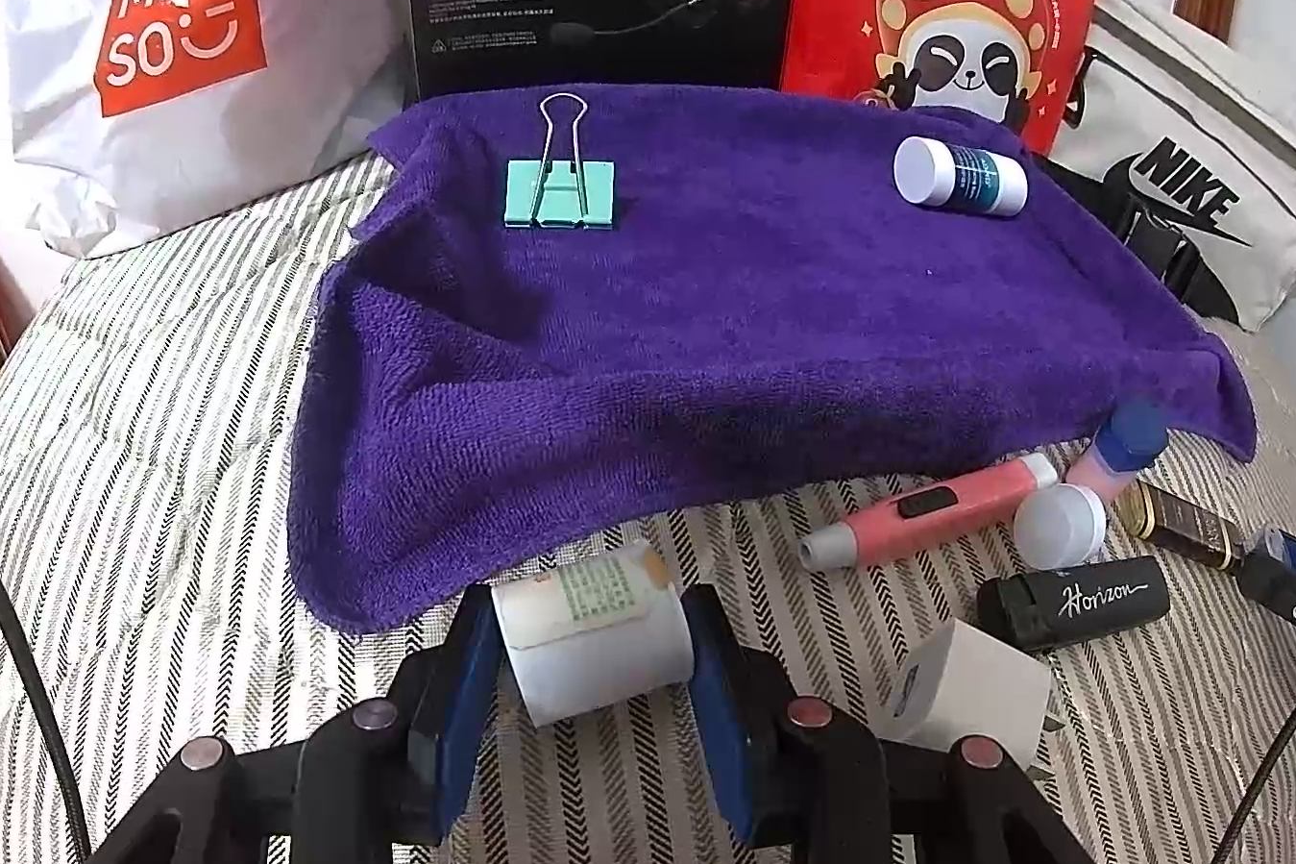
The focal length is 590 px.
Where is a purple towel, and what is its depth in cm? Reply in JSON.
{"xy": [744, 322], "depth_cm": 18.0}
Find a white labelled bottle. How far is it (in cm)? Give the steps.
Position in the image: (593, 639)
Opposite edges: (508, 657), (680, 604)
Span in the image = sqrt((680 - 508)**2 + (657 - 604)**2) = 180 px
True span ~ 3.1 cm
Distance from the camera = focal length * true span / span in the image = 590 * 3.1 / 180 = 10.2 cm
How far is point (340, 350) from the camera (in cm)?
10.8
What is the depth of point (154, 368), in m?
0.177
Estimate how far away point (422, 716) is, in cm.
7.6
